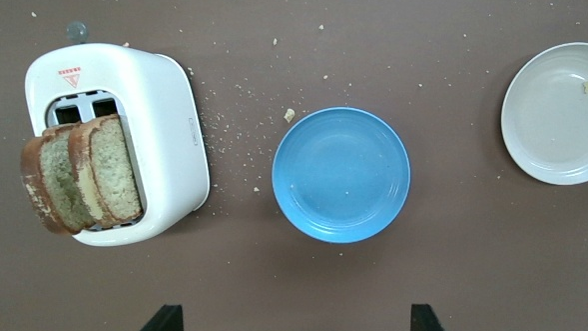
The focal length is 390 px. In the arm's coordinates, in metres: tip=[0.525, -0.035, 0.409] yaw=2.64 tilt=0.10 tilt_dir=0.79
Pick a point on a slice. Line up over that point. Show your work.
Slice: at (101, 162)
Spot straight below the gripper: (323, 156)
Offset right in the picture ≈ -0.207 m
Offset up in the picture ≈ 0.032 m
Picture right, in the arm's axes = (cos(yaw), sin(yaw)) = (cos(2.64), sin(2.64)) = (-0.877, 0.481)
Picture up, in the arm's axes = (-sin(yaw), cos(yaw)) = (-0.481, -0.877)
Move = offset right × picture right + offset up × picture up = -0.207 × (-0.877, 0.481) + 0.032 × (-0.481, -0.877) = (0.166, -0.128) m
Target = tip + move = (0.525, -0.035) + (0.166, -0.128) = (0.691, -0.163) m
Length of the move = √(0.166² + (-0.128)²) = 0.210 m
Already lined up (within 0.02 m)? 0.210 ≥ 0.02, so no
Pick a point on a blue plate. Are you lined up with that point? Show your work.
Blue plate: at (340, 164)
Spot straight below the gripper: (323, 156)
Offset right in the picture ≈ 0.025 m
Offset up in the picture ≈ -0.012 m
Picture right, in the arm's axes = (cos(yaw), sin(yaw)) = (cos(2.64), sin(2.64)) = (-0.877, 0.481)
Picture up, in the arm's axes = (-sin(yaw), cos(yaw)) = (-0.481, -0.877)
Move = offset right × picture right + offset up × picture up = 0.025 × (-0.877, 0.481) + (-0.012) × (-0.481, -0.877) = (-0.016, 0.023) m
Target = tip + move = (0.525, -0.035) + (-0.016, 0.023) = (0.509, -0.012) m
Length of the move = √((-0.016)² + 0.023²) = 0.028 m
Lined up (within 0.02 m)? 0.028 ≥ 0.02, so no
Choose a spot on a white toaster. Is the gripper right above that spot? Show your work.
White toaster: at (85, 82)
Spot straight below the gripper: (323, 156)
Offset right in the picture ≈ -0.244 m
Offset up in the picture ≈ 0.109 m
Picture right, in the arm's axes = (cos(yaw), sin(yaw)) = (cos(2.64), sin(2.64)) = (-0.877, 0.481)
Picture up, in the arm's axes = (-sin(yaw), cos(yaw)) = (-0.481, -0.877)
Move = offset right × picture right + offset up × picture up = -0.244 × (-0.877, 0.481) + 0.109 × (-0.481, -0.877) = (0.162, -0.213) m
Target = tip + move = (0.525, -0.035) + (0.162, -0.213) = (0.687, -0.248) m
Length of the move = √(0.162² + (-0.213)²) = 0.268 m
Lined up (within 0.02 m)? 0.268 ≥ 0.02, so no
